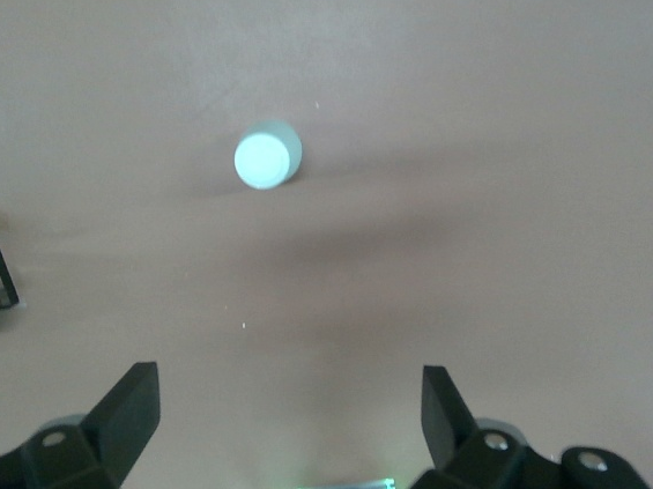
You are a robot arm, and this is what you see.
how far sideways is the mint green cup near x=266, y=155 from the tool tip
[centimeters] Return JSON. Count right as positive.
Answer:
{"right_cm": -4.5}
